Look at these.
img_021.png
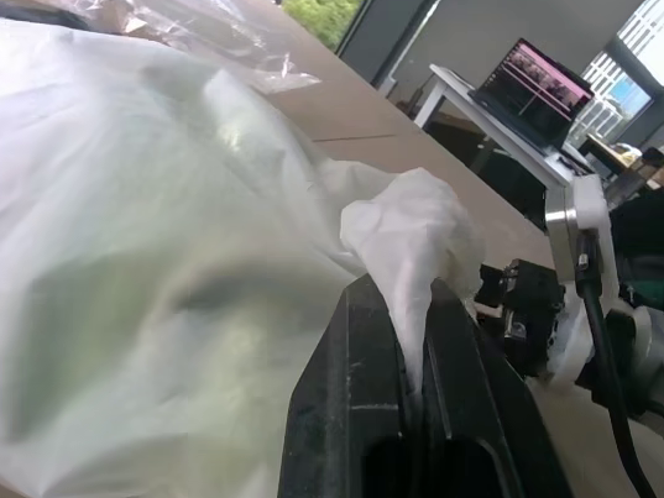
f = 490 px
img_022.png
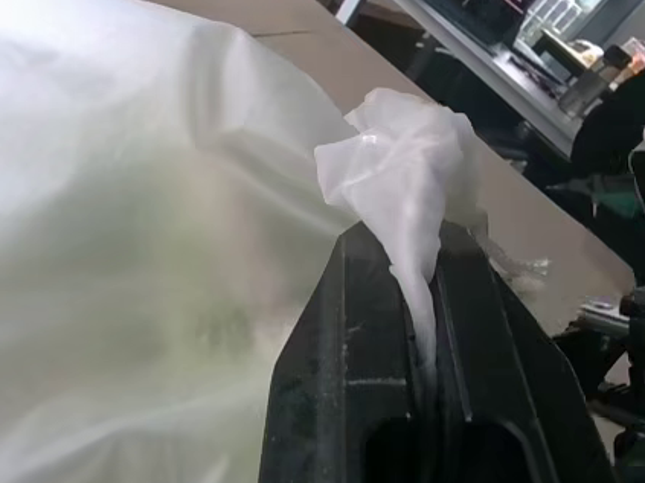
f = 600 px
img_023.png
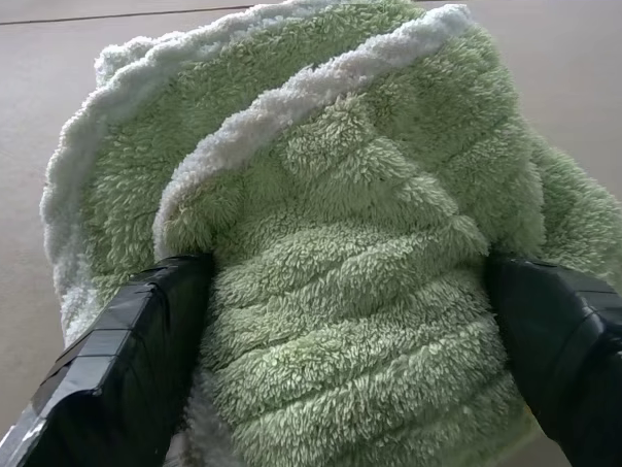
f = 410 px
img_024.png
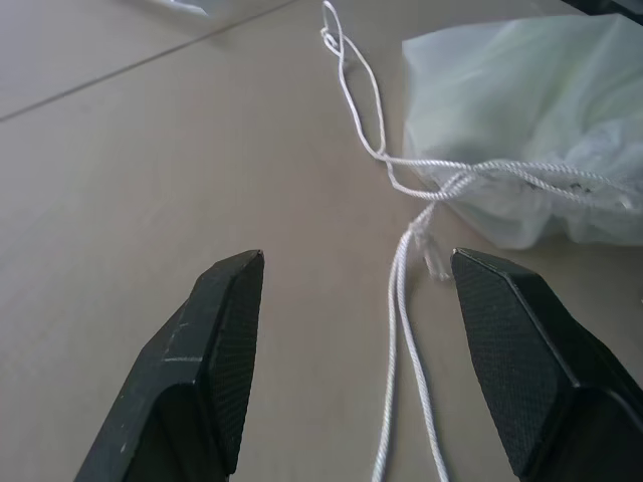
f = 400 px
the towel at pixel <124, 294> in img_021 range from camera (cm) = 9.5
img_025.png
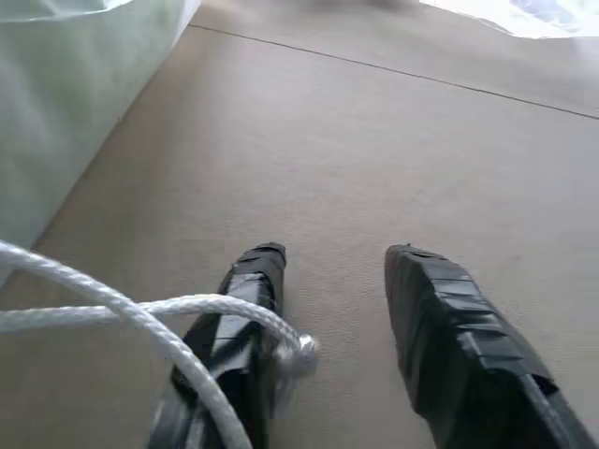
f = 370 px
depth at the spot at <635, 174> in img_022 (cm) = 17.3
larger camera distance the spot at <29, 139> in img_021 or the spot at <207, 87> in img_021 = spot at <207, 87> in img_021
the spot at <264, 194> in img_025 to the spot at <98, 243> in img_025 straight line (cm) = 5.4
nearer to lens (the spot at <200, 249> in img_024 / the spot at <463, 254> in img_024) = spot at <463, 254> in img_024
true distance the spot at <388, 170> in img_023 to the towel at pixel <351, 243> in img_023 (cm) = 1.7
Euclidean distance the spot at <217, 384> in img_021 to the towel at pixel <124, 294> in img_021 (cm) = 2.7
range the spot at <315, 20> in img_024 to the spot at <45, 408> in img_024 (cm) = 34.3
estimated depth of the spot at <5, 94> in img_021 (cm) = 12.7
